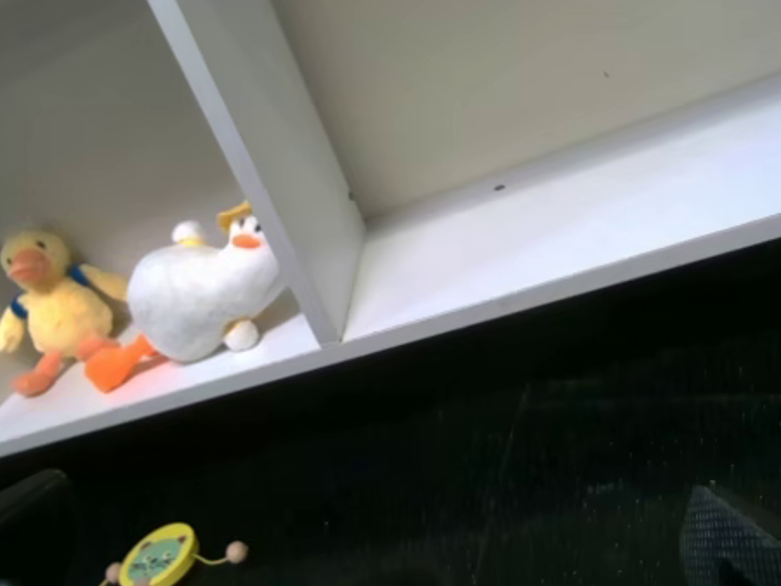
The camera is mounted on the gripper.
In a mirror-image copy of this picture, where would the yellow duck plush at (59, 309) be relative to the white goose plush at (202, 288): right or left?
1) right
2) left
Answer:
1)
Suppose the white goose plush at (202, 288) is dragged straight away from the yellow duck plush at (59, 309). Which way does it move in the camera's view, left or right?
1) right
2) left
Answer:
1)
